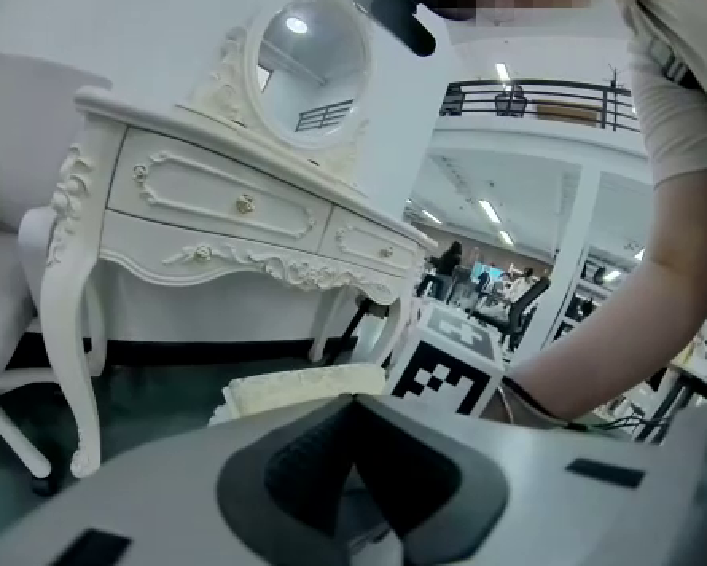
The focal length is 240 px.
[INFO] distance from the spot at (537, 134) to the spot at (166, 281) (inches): 133.0
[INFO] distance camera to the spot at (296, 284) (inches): 20.9
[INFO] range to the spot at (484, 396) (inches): 5.3
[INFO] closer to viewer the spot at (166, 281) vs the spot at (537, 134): spot at (166, 281)
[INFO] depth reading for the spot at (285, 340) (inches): 44.9
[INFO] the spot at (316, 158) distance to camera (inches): 32.4
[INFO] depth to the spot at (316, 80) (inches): 28.9
